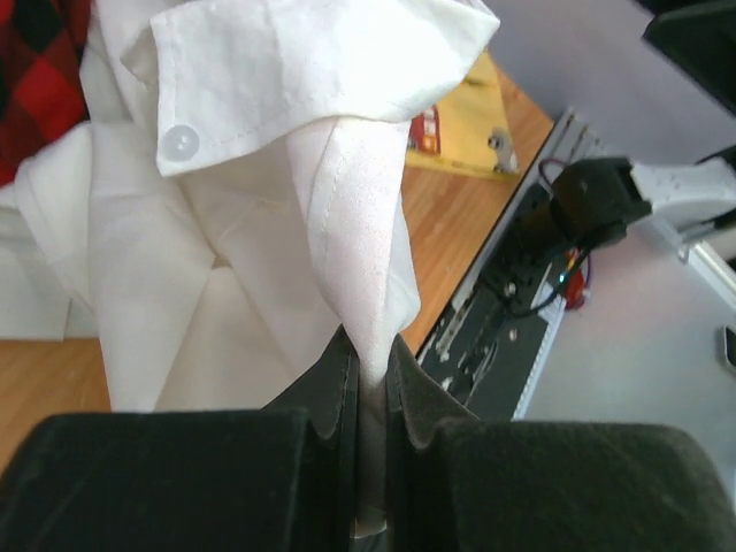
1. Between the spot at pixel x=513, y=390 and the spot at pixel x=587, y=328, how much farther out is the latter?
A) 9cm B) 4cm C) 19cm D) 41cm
A
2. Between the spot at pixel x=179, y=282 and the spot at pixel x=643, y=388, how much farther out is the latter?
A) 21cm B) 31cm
B
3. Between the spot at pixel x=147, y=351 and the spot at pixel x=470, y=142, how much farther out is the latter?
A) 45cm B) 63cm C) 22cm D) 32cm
D
